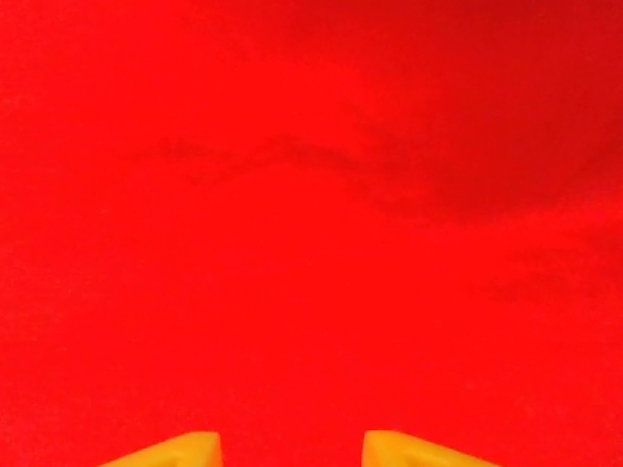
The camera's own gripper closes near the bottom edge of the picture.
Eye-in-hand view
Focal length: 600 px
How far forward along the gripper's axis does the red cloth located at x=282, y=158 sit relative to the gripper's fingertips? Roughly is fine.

About 3 inches.

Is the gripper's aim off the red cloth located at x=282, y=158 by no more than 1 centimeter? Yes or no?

No.

